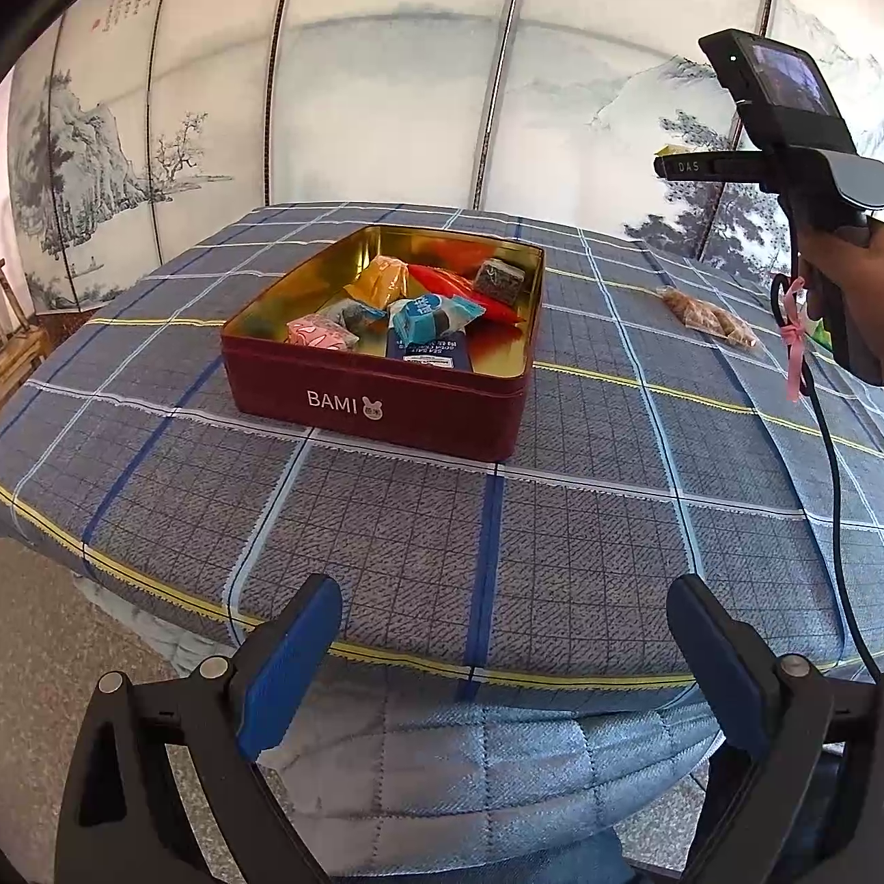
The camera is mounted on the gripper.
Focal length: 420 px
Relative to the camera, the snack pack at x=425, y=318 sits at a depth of 24.5 centimeters.
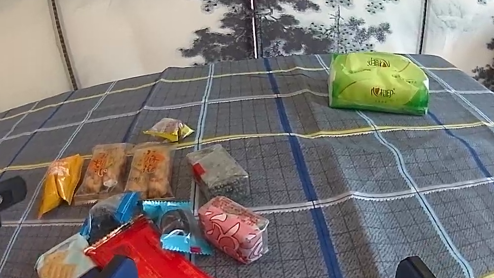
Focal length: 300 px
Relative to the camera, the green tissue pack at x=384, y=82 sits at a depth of 36.1 centimeters.
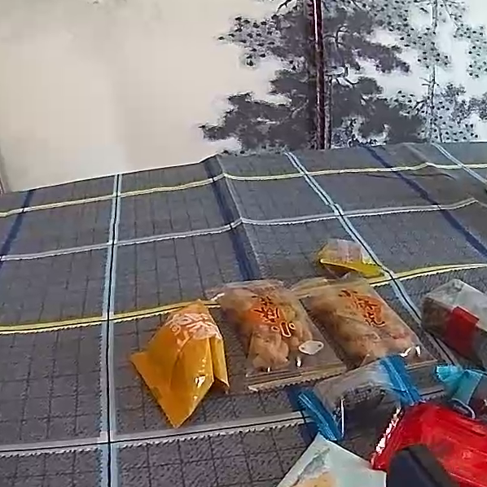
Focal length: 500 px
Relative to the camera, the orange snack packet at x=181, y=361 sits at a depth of 26.7 centimeters.
